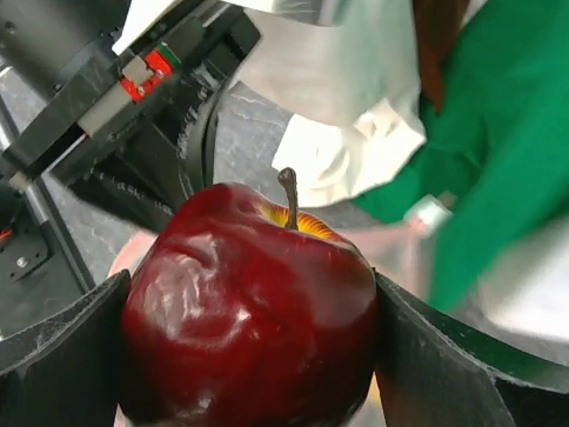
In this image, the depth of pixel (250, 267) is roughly 4 inches.
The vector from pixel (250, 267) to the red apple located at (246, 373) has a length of 1 inch.
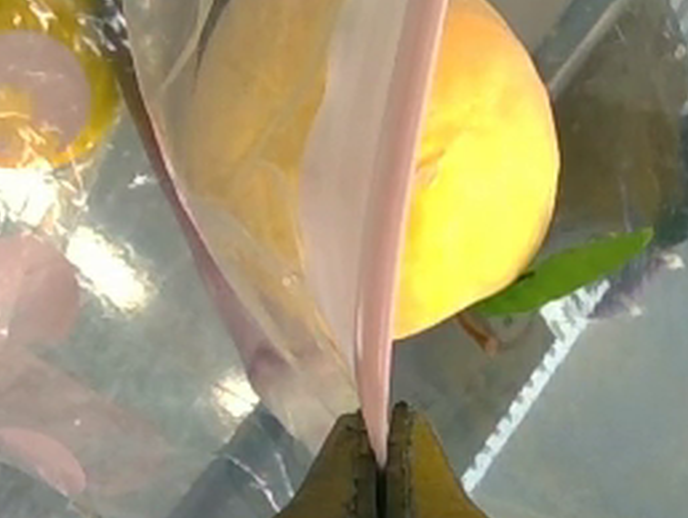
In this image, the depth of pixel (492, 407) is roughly 21 inches.
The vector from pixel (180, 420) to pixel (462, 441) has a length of 7 inches.
